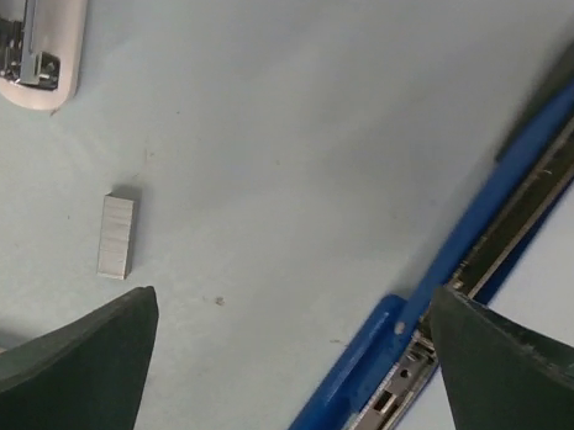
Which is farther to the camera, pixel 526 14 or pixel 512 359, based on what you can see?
pixel 526 14

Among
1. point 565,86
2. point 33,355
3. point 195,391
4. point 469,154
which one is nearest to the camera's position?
point 33,355

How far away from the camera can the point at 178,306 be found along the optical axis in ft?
0.715

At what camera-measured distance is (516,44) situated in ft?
0.643

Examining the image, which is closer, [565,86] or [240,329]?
[565,86]

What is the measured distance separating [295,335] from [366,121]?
101 millimetres

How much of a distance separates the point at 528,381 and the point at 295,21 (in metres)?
0.157

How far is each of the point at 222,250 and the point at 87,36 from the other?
0.102 metres

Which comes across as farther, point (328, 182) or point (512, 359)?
point (328, 182)

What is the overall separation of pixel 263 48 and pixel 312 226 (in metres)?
0.076

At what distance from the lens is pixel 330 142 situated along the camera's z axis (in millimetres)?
204

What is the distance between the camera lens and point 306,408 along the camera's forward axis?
0.229 m

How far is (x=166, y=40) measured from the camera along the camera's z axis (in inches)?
7.66

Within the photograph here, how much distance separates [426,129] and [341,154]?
0.121 ft

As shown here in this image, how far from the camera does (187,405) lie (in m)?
0.229

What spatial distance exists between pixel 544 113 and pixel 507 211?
0.133 feet

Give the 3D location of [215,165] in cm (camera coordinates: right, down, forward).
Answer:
(-3.0, -2.0, 20.5)

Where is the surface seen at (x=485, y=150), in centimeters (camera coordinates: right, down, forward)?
(8.5, -2.7, 20.5)

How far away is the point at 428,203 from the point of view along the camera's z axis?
21.0cm

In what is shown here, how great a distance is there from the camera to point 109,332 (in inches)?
4.37

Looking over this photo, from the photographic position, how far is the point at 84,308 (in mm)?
218

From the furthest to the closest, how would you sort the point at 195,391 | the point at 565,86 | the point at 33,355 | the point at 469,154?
the point at 195,391, the point at 469,154, the point at 565,86, the point at 33,355

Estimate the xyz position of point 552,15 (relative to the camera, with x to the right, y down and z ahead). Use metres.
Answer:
(0.106, -0.080, 0.194)
